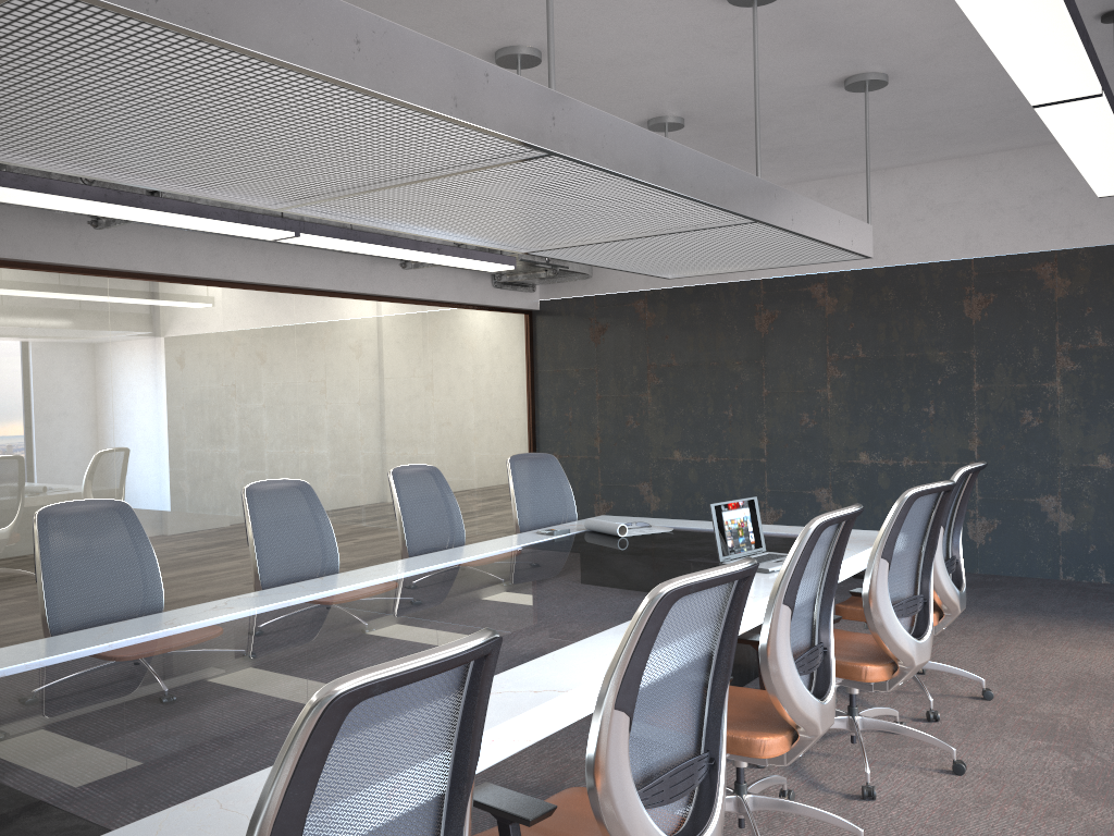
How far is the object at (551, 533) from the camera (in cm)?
547.1
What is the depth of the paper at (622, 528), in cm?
550.7
